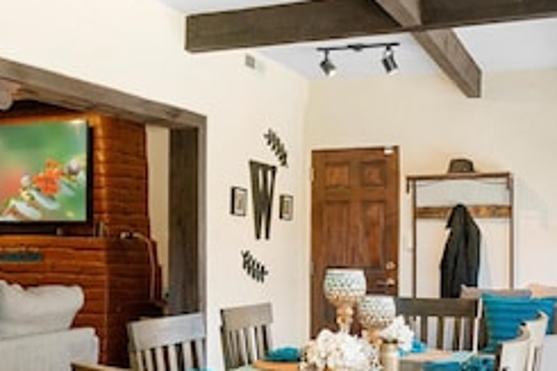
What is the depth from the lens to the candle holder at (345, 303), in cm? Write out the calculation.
Edge pixels: (344, 267), (344, 332)
Actual size parallel to the image plane ≈ 21.5 cm
Apparent size = 332 - 267 = 65 px
Focal length ≈ 770 px
Distance = focal length × actual size / apparent size = 770 × 21.5 / 65 = 254.7 cm
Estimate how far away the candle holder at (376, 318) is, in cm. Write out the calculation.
Edge pixels: (376, 293), (376, 342)
Actual size parallel to the image plane ≈ 17.4 cm
Apparent size = 342 - 293 = 49 px
Distance = focal length × actual size / apparent size = 770 × 17.4 / 49 = 273.4 cm
